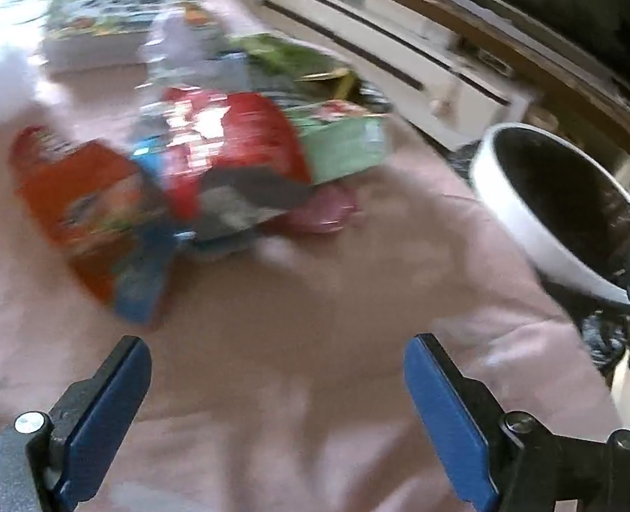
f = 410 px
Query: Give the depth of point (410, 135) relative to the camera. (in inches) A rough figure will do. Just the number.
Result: 12
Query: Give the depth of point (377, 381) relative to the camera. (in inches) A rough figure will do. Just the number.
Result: 7
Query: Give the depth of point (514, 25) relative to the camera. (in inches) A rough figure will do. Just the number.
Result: 38
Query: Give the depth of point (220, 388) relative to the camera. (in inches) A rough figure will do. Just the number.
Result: 6
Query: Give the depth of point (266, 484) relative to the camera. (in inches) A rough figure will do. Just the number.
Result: 5
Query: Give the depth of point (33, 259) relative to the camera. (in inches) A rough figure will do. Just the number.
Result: 7
